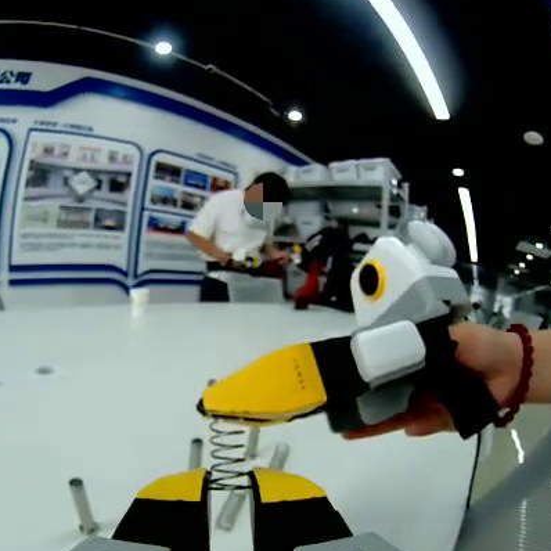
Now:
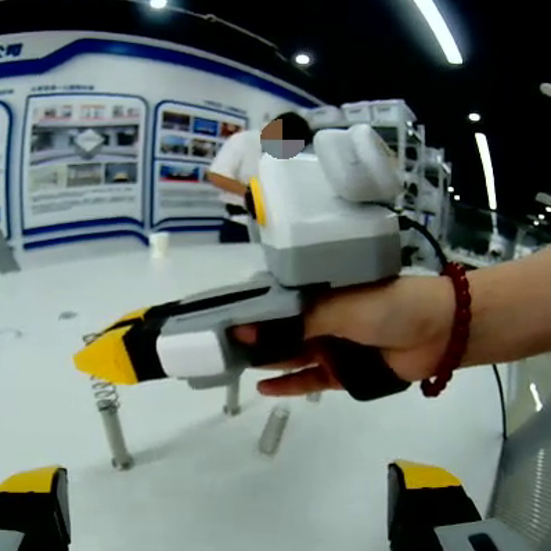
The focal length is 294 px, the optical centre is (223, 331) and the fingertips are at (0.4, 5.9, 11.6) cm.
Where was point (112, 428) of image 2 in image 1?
[80, 497]
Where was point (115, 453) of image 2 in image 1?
[82, 520]
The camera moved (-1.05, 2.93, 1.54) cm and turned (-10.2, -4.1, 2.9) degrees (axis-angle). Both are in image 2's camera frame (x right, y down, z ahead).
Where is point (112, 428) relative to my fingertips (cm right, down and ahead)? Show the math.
In image 1: (80, 497)
Lens distortion: too large to triangulate
Depth ≈ 18.0 cm
Right of the camera ≈ -7.4 cm
Down from the camera ≈ 6.5 cm
From the fingertips = (right, down, depth) - fingertips = (-7.4, 6.5, 18.0) - (0.4, 5.9, 11.6) = (-7.8, 0.6, 6.4) cm
Between the fingers? no
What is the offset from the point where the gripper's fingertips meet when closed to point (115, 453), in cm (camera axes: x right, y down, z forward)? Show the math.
In image 1: (82, 520)
Lens distortion: too large to triangulate
Depth ≈ 18.9 cm
Right of the camera ≈ -7.7 cm
Down from the camera ≈ 8.8 cm
From the fingertips = (right, down, depth) - fingertips = (-7.7, 8.8, 18.9) - (0.4, 5.9, 11.6) = (-8.1, 2.9, 7.3) cm
Between the fingers? no
